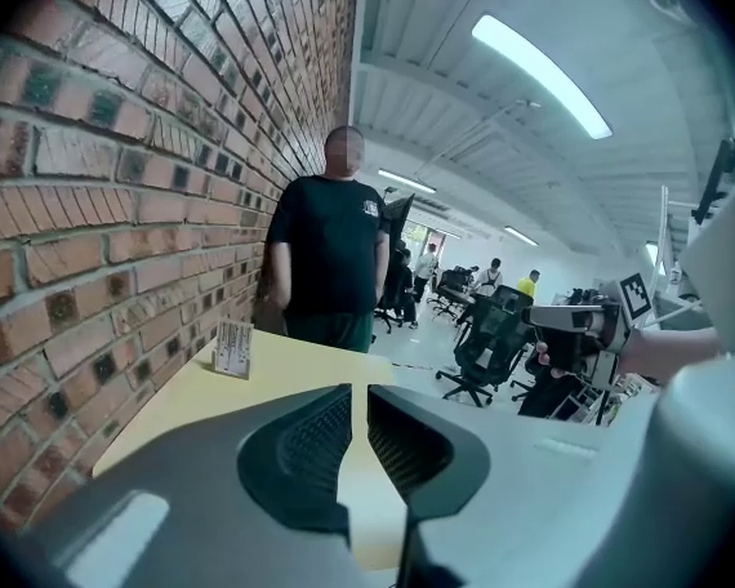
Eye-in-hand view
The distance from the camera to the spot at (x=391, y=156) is 316 centimetres.
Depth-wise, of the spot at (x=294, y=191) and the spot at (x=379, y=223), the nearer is the spot at (x=294, y=191).
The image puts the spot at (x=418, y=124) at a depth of 213 centimetres.
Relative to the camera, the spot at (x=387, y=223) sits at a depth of 103 centimetres.
